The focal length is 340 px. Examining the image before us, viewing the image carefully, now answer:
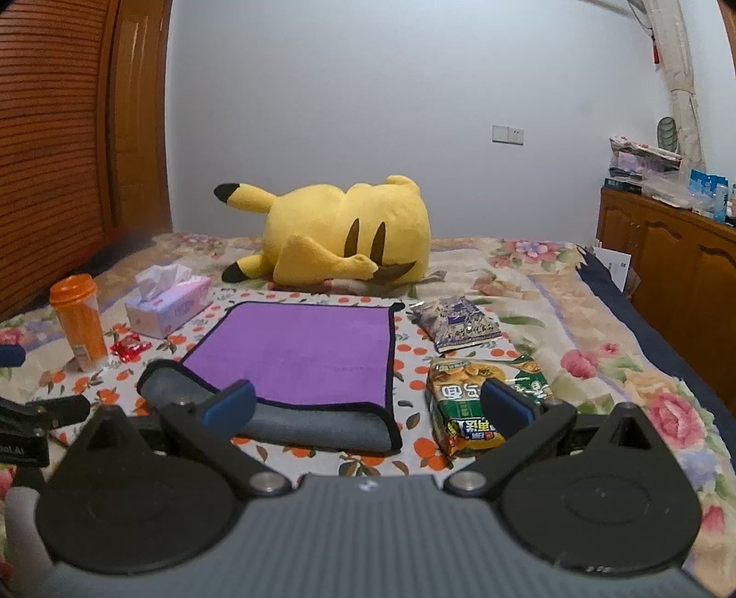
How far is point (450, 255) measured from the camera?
36.78 inches

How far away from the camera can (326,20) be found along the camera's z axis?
4.407 feet

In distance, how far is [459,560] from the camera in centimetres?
3.7

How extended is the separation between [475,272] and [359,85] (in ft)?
4.134

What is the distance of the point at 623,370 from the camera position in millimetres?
437

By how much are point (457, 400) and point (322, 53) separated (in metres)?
1.813

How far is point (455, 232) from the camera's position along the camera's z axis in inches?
68.86

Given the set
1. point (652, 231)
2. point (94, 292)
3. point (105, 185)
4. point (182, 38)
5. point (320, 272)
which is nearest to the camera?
point (94, 292)

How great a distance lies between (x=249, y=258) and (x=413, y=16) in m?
1.547

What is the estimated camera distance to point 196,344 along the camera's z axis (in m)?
0.476

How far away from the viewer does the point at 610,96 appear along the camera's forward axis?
128.3 cm

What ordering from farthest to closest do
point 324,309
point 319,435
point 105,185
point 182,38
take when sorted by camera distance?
1. point 182,38
2. point 105,185
3. point 324,309
4. point 319,435

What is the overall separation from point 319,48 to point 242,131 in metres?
0.628

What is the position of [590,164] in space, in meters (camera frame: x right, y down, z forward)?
(1.214, -0.750, 1.472)

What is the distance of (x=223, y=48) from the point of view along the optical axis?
4.680 feet

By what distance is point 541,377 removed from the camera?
35.2 centimetres

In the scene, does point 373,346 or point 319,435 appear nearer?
point 319,435

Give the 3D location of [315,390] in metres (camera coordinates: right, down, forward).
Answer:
(-0.064, 0.106, 0.394)

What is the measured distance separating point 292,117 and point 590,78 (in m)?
1.676

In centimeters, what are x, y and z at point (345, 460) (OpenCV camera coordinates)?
(-2.3, 15.0, 29.7)

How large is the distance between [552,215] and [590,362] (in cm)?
143.6

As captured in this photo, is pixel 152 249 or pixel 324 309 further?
pixel 152 249
